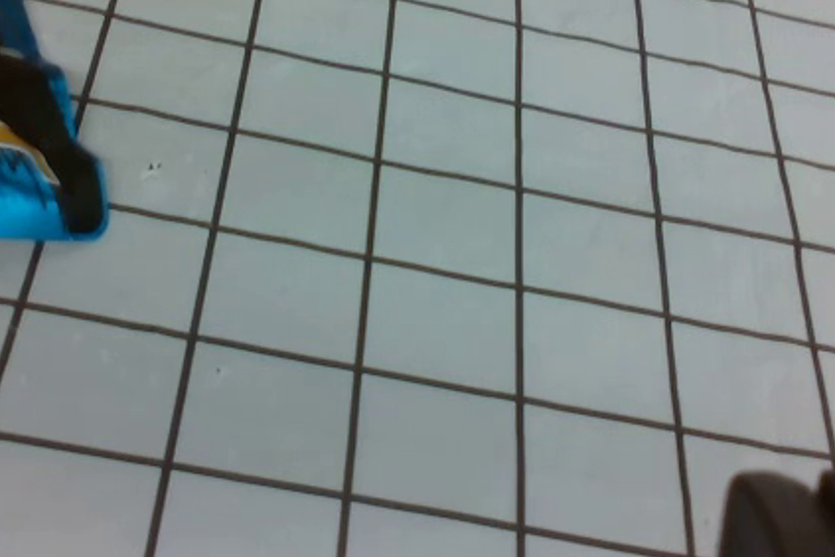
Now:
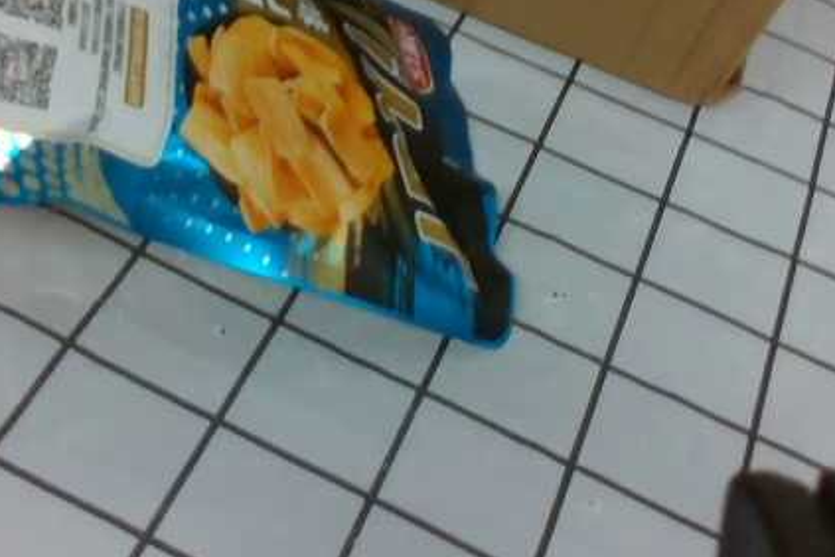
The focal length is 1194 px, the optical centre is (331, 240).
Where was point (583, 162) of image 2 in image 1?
[160, 23]
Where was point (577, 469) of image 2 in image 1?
[199, 340]
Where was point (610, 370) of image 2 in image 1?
[220, 231]
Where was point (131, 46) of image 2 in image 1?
out of view
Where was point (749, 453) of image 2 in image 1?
[367, 276]
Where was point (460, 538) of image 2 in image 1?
[86, 445]
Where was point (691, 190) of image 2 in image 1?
[276, 28]
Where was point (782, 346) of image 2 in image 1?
[386, 164]
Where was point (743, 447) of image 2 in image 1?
[361, 272]
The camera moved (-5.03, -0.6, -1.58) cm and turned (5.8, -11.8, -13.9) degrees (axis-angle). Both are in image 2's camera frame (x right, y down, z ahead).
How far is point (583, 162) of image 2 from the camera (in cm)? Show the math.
In image 1: (160, 23)
Lens distortion: small
With the camera's turn undone = (160, 23) rotated by (-5.8, 11.8, 13.9) degrees = (447, 141)
Disparity in x = 447 - 583 = -136 px
Pixels from centre = 447 - 331 = 116 px
Depth = (focal length * move right - pixels from centre * move ahead) / disparity = (1194 * (-5.03) - 116 * (-1.58)) / (-136) = (-6005.82 - (-183.28)) / (-136) = -5822.54 / (-136) = 42.8 cm
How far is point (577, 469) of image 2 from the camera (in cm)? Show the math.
In image 1: (199, 340)
Lens distortion: small
With the camera's turn undone = (199, 340) rotated by (-5.8, 11.8, 13.9) degrees = (408, 457)
Disparity in x = 408 - 577 = -169 px
Pixels from centre = 408 - 331 = 77 px
Depth = (focal length * move right - pixels from centre * move ahead) / disparity = (1194 * (-5.03) - 77 * (-1.58)) / (-169) = (-6005.82 - (-121.66)) / (-169) = -5884.16 / (-169) = 34.8 cm
